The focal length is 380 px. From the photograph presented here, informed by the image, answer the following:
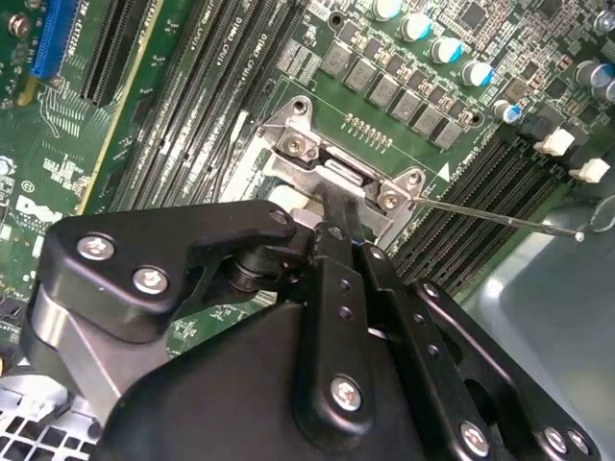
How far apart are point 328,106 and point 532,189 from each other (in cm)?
9.6

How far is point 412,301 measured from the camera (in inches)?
4.03

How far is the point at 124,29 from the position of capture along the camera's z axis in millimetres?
131

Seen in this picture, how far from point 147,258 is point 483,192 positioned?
139 millimetres

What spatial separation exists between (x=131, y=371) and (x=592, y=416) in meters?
0.142

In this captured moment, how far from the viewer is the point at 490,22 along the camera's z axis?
136 millimetres

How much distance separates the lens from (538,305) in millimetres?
160

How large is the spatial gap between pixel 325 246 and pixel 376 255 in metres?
0.023

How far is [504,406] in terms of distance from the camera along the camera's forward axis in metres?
0.092

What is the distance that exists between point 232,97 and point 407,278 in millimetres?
114

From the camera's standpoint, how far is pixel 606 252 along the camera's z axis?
145 mm

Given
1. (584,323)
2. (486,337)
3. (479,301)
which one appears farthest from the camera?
(479,301)

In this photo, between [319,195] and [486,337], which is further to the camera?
[319,195]

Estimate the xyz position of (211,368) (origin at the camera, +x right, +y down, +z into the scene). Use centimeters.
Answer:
(-1.6, 2.3, 6.3)

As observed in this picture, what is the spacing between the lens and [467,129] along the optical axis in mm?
154

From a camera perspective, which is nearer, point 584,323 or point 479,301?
point 584,323

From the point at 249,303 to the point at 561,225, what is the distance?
0.493ft

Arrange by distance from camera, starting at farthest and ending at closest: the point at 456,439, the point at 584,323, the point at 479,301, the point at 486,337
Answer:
the point at 479,301 → the point at 584,323 → the point at 486,337 → the point at 456,439

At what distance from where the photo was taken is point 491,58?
14.1 centimetres

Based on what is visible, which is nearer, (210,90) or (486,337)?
(486,337)

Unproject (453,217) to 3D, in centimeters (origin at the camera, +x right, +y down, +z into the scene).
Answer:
(6.6, -0.5, 17.1)

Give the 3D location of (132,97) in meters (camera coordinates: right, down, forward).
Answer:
(-0.055, -0.042, 0.120)

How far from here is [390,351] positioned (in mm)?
89
